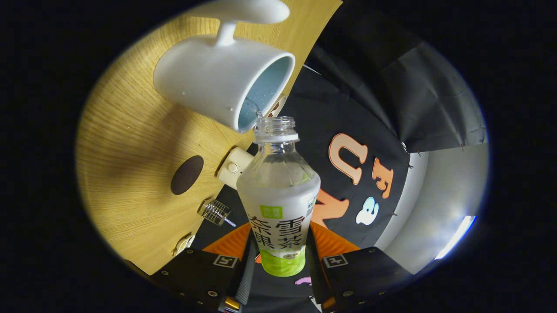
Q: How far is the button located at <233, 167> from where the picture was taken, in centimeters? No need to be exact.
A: Looks like 39 centimeters.
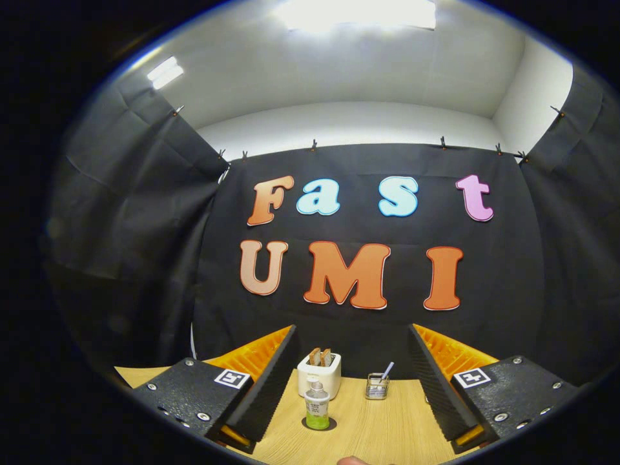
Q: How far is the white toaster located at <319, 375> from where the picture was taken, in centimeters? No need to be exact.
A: Looks like 49 centimeters.
